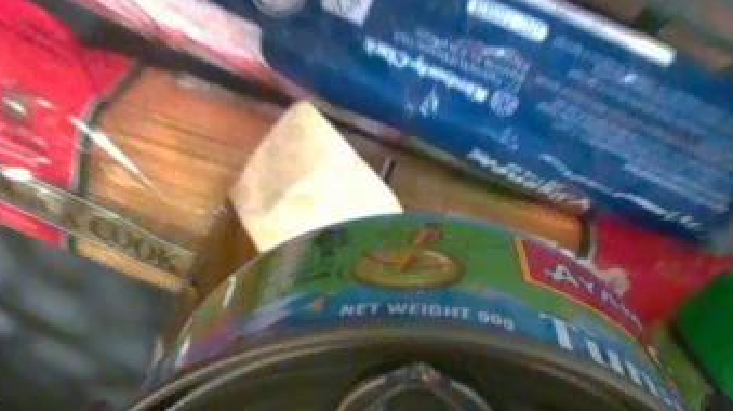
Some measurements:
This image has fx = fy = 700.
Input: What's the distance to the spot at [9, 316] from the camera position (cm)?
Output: 29.3 centimeters
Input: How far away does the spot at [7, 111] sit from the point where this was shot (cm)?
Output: 25.1 centimeters
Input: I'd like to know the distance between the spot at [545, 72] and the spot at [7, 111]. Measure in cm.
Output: 18.4 centimeters
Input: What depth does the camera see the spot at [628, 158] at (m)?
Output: 0.211 meters
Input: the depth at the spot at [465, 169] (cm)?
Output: 24.3 centimeters
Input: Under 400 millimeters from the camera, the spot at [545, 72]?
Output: Yes
